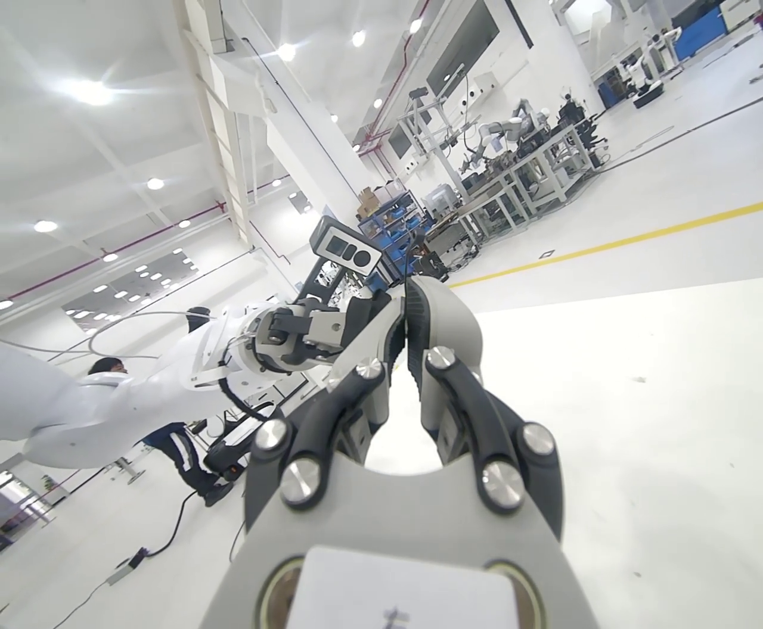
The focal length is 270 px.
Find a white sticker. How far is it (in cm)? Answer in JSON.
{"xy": [346, 588], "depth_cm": 4.3}
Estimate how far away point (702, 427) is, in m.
0.236
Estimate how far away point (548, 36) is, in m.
4.787
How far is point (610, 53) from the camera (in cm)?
477.9
